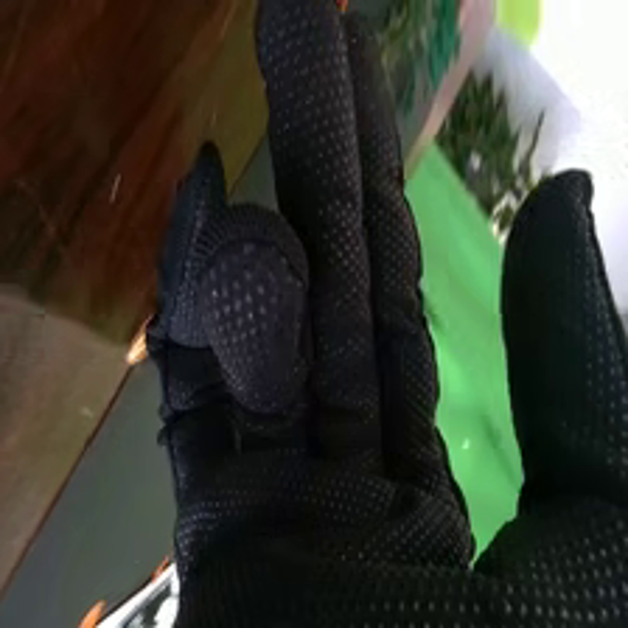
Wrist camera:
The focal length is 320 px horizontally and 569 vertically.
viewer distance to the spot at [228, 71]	10.0 cm
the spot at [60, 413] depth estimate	10.8 cm
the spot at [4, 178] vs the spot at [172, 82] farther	the spot at [172, 82]
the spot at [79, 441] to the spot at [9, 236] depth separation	5.3 cm
